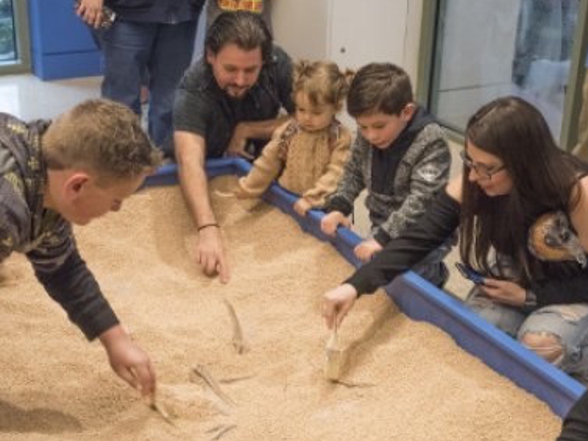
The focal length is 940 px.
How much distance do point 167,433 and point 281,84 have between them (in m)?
1.40

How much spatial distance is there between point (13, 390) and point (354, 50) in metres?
2.19

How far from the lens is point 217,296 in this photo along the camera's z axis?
2.44 meters

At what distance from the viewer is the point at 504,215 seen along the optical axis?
195 cm

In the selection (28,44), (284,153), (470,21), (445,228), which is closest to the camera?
(445,228)

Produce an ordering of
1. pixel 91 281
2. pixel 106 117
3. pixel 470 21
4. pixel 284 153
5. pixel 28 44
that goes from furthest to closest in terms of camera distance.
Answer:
pixel 28 44 > pixel 470 21 > pixel 284 153 > pixel 91 281 > pixel 106 117

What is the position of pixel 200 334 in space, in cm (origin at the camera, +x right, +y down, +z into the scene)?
(-22, 27, 224)

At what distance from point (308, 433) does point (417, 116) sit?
3.01 feet

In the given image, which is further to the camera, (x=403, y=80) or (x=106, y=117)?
(x=403, y=80)

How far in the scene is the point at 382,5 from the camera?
382 cm

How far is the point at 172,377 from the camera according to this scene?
6.75 feet

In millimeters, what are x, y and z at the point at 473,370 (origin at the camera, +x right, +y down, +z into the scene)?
(366, 306, 1938)

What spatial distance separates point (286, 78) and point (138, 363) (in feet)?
4.61

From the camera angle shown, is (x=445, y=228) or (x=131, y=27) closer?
(x=445, y=228)

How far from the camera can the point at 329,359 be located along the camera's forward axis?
77.9 inches

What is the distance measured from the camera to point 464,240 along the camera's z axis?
206cm

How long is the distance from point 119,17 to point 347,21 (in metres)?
0.91

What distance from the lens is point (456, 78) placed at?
4.46 metres

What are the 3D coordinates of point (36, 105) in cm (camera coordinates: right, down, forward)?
(-133, -60, 483)

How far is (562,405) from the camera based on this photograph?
5.80 feet

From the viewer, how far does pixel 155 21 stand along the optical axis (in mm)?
3246

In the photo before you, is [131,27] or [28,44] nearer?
[131,27]

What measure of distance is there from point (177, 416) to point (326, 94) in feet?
3.29
